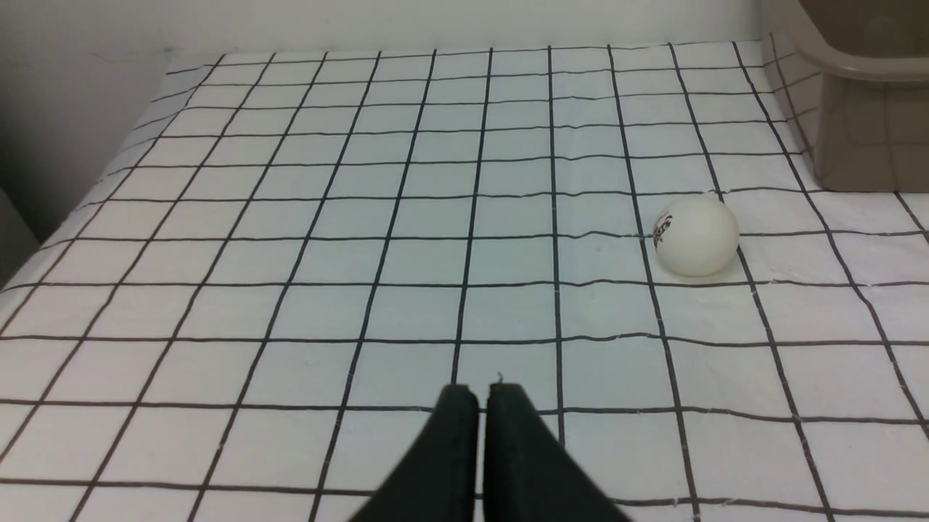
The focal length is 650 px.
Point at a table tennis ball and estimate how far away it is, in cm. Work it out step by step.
Pixel: (694, 233)
Edge pixels: (653, 235), (738, 235)
Apparent span = 738 - 653 = 85 px
True span ~ 3.9 cm
Distance = focal length * true span / apparent span = 650 * 3.9 / 85 = 29.8 cm
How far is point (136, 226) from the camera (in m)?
0.391
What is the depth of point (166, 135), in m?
0.460
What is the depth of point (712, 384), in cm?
28.2
